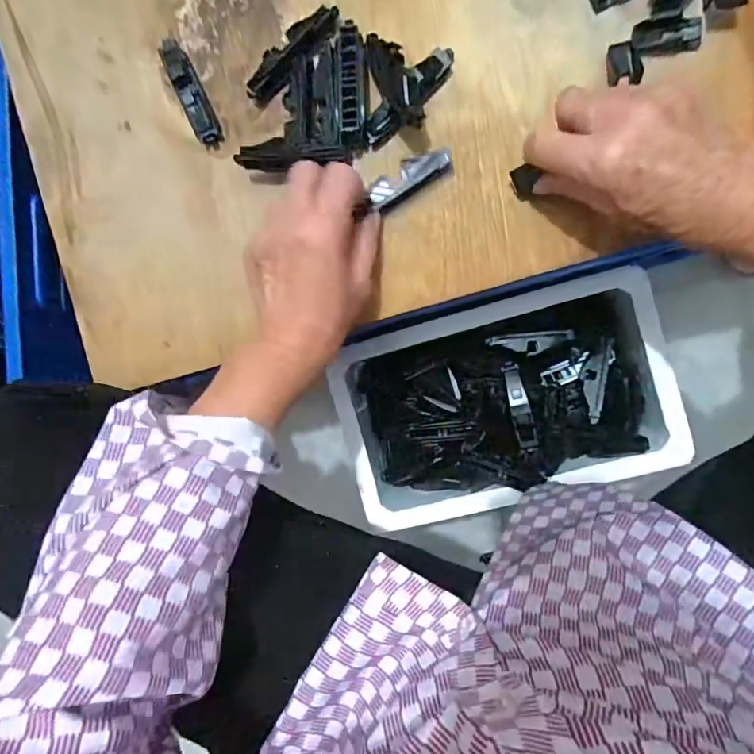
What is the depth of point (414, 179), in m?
0.346
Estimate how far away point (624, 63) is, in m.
0.330
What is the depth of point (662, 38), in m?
0.324
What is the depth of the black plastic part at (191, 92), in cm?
37.3
